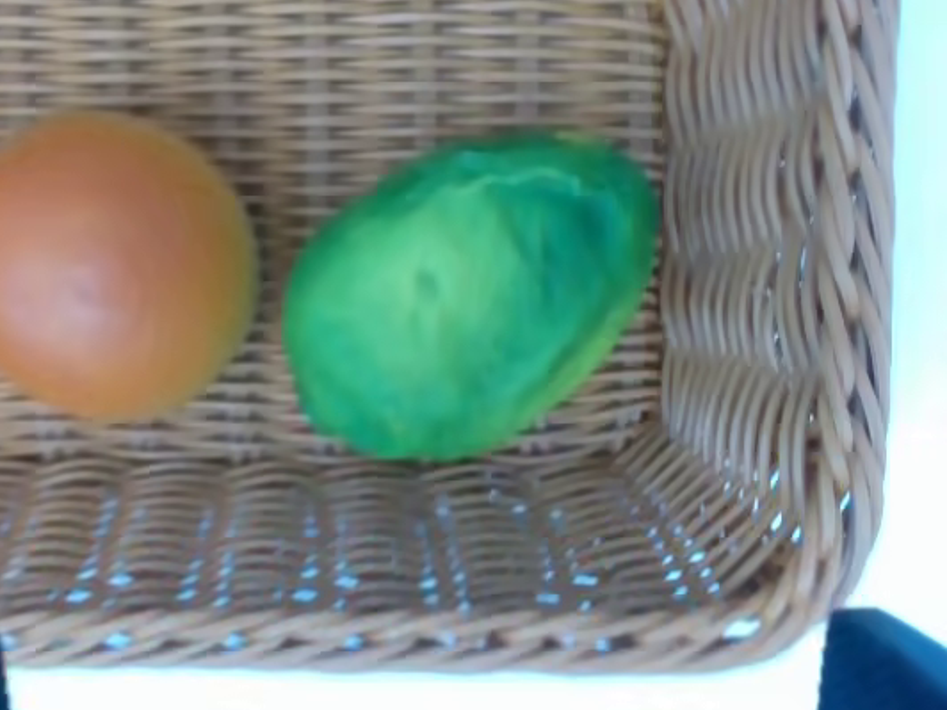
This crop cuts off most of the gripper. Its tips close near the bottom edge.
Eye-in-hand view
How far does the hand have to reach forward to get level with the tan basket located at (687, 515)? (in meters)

Approximately 0.114 m.

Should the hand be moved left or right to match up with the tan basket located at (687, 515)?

Right.

